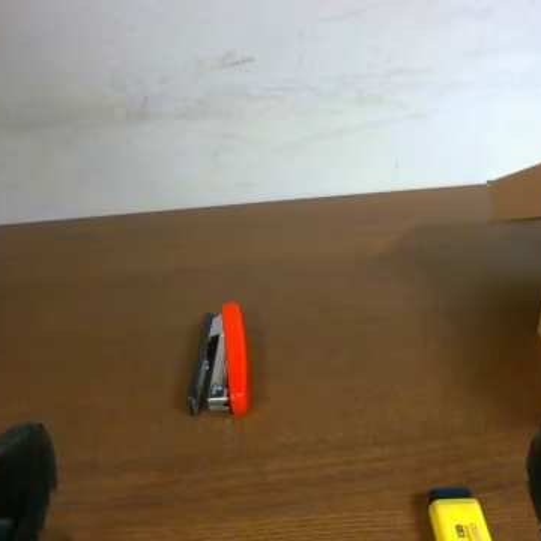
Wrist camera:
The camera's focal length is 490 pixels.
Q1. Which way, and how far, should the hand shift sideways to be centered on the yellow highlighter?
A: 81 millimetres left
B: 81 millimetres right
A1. B

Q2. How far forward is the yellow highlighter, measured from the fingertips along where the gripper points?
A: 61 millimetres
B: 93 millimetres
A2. B

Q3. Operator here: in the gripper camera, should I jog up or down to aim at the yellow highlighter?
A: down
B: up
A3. A

